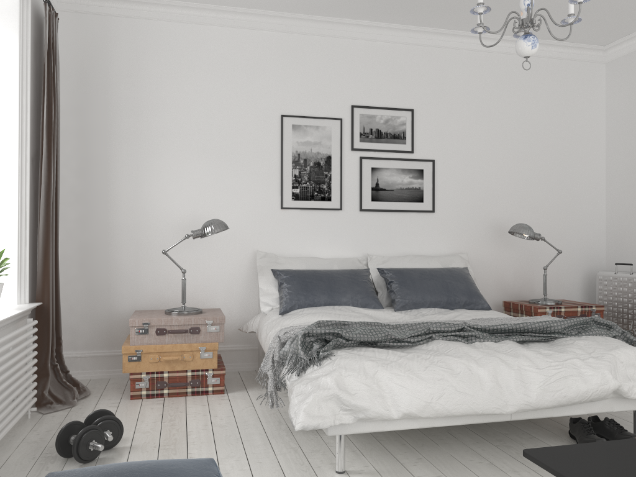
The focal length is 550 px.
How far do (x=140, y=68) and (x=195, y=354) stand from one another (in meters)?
2.35

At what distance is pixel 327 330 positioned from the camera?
9.31 feet

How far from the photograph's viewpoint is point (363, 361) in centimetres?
259

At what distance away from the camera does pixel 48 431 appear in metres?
3.11

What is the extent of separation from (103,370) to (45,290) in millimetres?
1018

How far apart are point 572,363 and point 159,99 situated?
357 centimetres

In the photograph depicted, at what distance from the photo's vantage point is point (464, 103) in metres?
5.16

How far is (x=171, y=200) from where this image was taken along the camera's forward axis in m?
4.51

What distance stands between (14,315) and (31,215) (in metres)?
0.91

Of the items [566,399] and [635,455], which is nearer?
[635,455]

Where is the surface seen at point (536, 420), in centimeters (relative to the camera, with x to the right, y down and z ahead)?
(133, 110, 335)

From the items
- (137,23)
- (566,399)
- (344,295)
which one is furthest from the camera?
(137,23)

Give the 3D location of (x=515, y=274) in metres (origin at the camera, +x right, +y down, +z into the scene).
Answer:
(1.89, 0.34, 5.27)

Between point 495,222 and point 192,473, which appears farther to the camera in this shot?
point 495,222

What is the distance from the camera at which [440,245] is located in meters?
5.09

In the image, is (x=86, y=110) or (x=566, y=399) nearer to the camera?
(x=566, y=399)

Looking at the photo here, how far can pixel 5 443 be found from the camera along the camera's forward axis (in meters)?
2.93

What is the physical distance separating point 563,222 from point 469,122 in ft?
4.53

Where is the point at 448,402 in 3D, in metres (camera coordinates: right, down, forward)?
(0.59, 0.75, 2.51)

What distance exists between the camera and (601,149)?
18.1 ft

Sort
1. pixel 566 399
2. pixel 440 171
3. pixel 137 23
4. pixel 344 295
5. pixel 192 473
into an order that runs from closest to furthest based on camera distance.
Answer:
pixel 192 473 → pixel 566 399 → pixel 344 295 → pixel 137 23 → pixel 440 171

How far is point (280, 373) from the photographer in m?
3.01

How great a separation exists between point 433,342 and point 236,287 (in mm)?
2105
